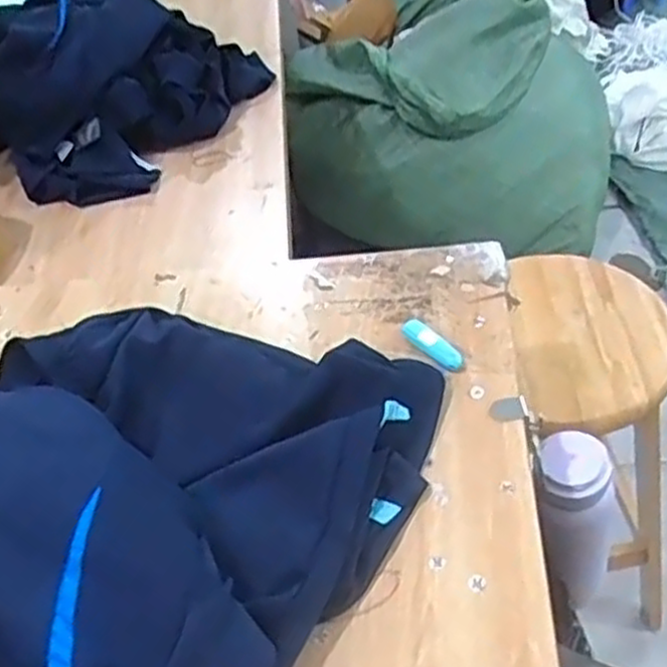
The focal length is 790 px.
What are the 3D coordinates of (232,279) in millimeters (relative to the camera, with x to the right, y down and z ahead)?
(-97, -52, 779)

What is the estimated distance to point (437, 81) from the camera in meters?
1.517

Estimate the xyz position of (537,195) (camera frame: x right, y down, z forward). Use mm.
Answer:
(437, -294, 1668)

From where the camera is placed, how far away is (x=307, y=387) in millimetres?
637

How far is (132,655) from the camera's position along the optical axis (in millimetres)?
427

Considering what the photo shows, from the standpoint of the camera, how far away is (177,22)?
1.052 m

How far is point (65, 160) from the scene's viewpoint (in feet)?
3.234

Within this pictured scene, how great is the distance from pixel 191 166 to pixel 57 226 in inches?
6.98

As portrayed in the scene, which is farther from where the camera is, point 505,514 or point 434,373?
point 434,373

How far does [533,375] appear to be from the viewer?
904mm

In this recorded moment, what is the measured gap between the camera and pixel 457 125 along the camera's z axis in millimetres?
1560

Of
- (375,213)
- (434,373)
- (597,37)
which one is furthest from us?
(597,37)

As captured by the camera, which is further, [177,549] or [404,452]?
[404,452]

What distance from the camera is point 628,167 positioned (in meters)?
1.943

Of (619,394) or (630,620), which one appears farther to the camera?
(630,620)

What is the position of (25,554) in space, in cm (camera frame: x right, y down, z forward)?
(-16.8, 12.1, 44.5)

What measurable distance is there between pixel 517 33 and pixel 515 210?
1.162ft

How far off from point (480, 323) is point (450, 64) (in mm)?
959

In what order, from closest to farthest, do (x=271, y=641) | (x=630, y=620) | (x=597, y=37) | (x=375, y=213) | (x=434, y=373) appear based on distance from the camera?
(x=271, y=641) < (x=434, y=373) < (x=630, y=620) < (x=375, y=213) < (x=597, y=37)

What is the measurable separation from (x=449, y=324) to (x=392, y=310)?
0.056 metres

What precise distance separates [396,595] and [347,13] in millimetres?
1615

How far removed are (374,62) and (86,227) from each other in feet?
2.603

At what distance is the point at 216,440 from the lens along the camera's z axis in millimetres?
626
